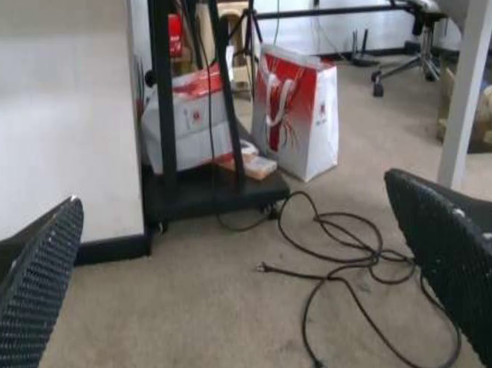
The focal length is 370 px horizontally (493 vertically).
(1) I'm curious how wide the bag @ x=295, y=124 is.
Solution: 30.2cm
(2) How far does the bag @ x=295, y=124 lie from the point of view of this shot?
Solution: 123.5cm
